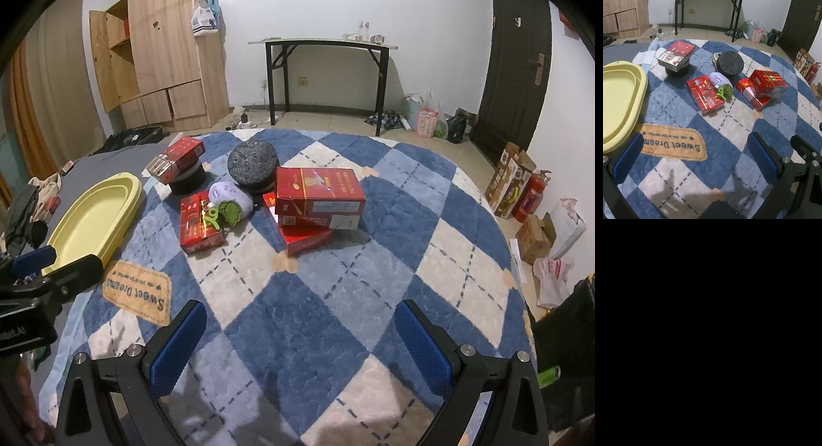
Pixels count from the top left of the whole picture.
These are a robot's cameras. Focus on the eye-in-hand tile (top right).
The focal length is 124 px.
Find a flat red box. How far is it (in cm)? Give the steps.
Location: (705, 94)
Edge pixels: (694, 100), (715, 87)
Span in pixels = sqrt((715 - 694)**2 + (100 - 87)**2) = 25 px
Physical span ~ 5.7 cm
Distance = focal length * physical span / span in pixels = 124 * 5.7 / 25 = 28.3 cm
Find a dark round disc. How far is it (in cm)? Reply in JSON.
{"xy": [729, 63], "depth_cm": 29.1}
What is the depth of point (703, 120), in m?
0.263
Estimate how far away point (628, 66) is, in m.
0.312
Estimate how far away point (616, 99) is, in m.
0.281
